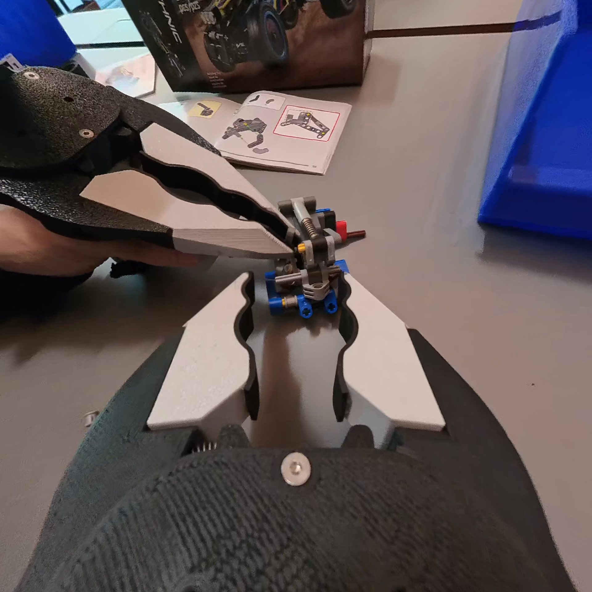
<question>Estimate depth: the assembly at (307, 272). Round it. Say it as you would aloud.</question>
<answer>fourteen centimetres</answer>
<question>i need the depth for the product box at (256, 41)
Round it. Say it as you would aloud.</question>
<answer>twenty-six centimetres</answer>
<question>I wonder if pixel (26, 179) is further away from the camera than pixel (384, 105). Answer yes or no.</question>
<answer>no</answer>
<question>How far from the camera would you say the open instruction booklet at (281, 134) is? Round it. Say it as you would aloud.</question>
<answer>twenty-five centimetres</answer>
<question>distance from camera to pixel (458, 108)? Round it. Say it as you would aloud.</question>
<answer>twenty-three centimetres</answer>
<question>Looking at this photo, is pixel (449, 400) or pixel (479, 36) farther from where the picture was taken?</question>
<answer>pixel (479, 36)</answer>
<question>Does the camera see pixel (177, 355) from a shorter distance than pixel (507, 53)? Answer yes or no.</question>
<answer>yes</answer>
